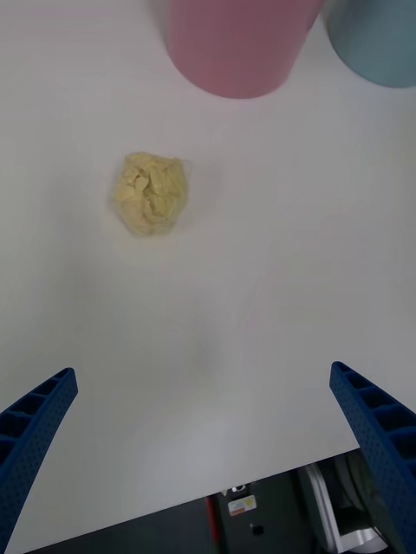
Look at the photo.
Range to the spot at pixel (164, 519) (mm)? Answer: The camera depth at the spot at pixel (164, 519) is 265 millimeters.
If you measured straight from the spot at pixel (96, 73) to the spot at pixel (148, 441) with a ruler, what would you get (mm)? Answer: The direct distance between the spot at pixel (96, 73) and the spot at pixel (148, 441) works out to 366 millimeters.
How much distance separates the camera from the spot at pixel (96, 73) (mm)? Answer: The distance from the camera to the spot at pixel (96, 73) is 358 millimeters.
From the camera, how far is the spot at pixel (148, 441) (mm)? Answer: From the lens, the spot at pixel (148, 441) is about 270 millimeters away.
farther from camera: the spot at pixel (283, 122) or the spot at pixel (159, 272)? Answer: Depth comparison of the spot at pixel (283, 122) and the spot at pixel (159, 272): the farther is the spot at pixel (283, 122).
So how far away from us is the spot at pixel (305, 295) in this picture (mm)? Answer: The spot at pixel (305, 295) has a depth from the camera of 323 millimeters.
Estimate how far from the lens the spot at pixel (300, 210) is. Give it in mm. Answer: The spot at pixel (300, 210) sits 348 millimeters from the camera.
